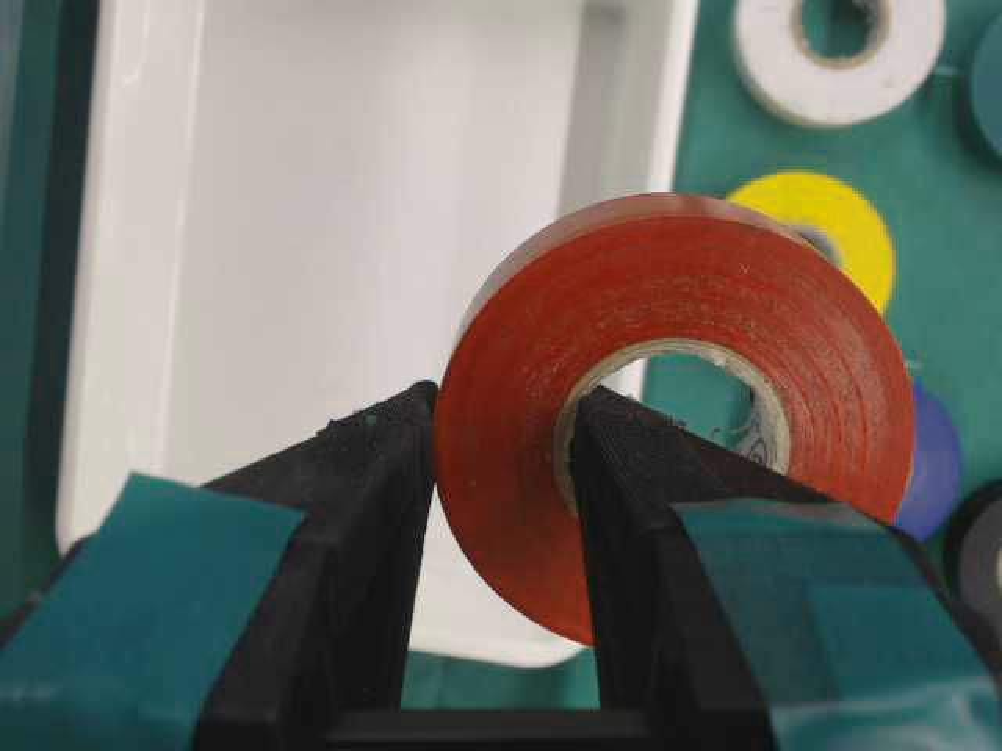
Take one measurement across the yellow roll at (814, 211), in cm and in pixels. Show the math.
Real span ≈ 6.0 cm
Edges: (767, 177), (892, 268)
Span in the image = √((892 − 767)² + (268 − 177)²) = 155 px
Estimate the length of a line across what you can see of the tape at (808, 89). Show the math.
Real span ≈ 7.3 cm
Edges: (738, 64), (933, 64)
Span in the image = 933 − 738 = 195 px
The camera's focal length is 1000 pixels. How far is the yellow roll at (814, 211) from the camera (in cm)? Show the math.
Distance from the camera = focal length × real span ÷ span in the image = 1000 × 6.0 ÷ 155 = 38.7 cm
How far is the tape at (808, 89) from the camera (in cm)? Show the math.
Distance from the camera = focal length × real span ÷ span in the image = 1000 × 7.3 ÷ 195 = 37.4 cm
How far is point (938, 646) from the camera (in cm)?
8.6
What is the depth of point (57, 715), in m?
0.083
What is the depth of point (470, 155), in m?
0.411
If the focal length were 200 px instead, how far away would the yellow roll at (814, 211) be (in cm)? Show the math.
Distance from the camera = focal length × real span ÷ span in the image = 200 × 6.0 ÷ 155 = 7.7 cm
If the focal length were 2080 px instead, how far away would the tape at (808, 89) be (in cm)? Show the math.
Distance from the camera = focal length × real span ÷ span in the image = 2080 × 7.3 ÷ 195 = 77.9 cm
